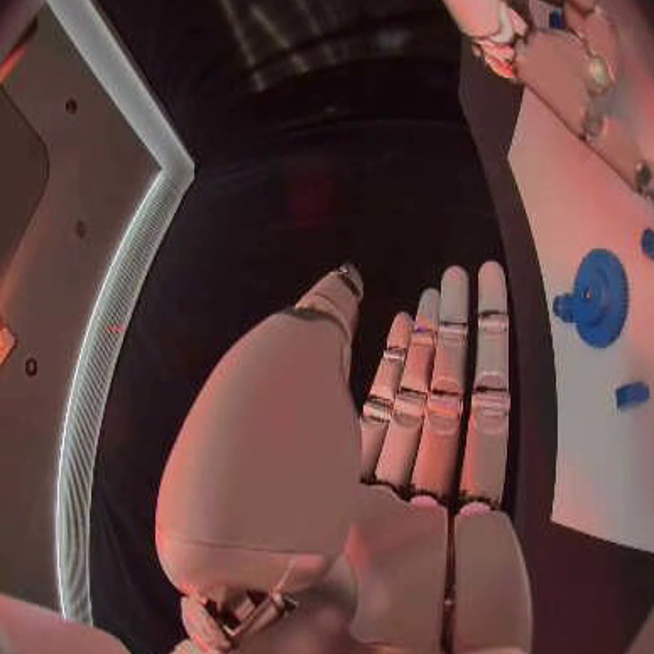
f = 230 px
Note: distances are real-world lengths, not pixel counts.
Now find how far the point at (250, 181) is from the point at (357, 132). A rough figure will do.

566 mm.

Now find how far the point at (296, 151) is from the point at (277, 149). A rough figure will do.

145 mm.

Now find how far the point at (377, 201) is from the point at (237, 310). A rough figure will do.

573 mm.

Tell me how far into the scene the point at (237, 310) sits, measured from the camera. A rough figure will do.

747 mm.

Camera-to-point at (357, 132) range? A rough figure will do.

980 mm.

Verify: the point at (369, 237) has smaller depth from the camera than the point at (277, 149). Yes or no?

Yes.

